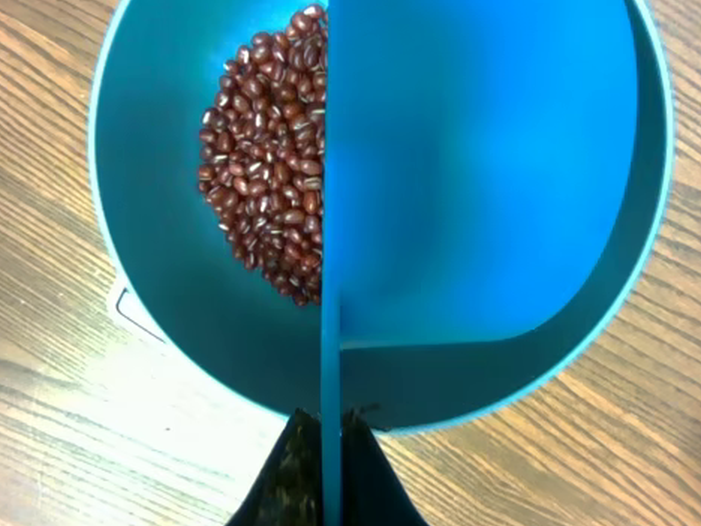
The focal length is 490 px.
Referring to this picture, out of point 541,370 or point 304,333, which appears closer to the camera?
point 541,370

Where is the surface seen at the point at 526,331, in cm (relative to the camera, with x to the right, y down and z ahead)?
(6.0, 2.4, 16.8)

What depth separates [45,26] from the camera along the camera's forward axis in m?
0.234

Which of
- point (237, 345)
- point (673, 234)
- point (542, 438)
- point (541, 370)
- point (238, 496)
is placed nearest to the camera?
point (541, 370)

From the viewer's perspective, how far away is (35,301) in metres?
0.270

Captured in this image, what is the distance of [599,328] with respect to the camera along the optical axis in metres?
0.145

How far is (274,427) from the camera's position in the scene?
0.279 metres

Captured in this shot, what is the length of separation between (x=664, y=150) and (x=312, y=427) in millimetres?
117

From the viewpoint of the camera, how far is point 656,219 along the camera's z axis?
13.5 cm

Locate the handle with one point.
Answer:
(330, 375)

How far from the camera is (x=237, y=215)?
0.628ft

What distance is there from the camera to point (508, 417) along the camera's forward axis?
0.268m

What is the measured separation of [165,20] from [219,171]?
2.22 inches

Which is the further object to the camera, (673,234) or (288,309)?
(673,234)

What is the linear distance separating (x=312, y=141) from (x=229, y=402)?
6.58 inches

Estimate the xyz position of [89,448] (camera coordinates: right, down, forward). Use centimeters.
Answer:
(-16.0, 11.4, 29.2)

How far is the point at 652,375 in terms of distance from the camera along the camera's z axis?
0.840ft

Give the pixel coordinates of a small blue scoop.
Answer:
(478, 173)

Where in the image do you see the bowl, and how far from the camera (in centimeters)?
(149, 279), 16.1 centimeters

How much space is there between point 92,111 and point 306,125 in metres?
0.072
